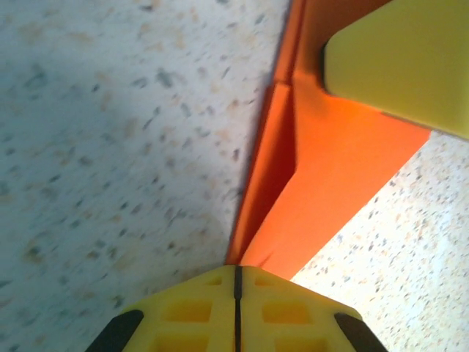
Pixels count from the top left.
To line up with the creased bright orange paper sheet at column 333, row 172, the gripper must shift right.
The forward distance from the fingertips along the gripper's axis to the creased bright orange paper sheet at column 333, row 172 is 0.028 metres.
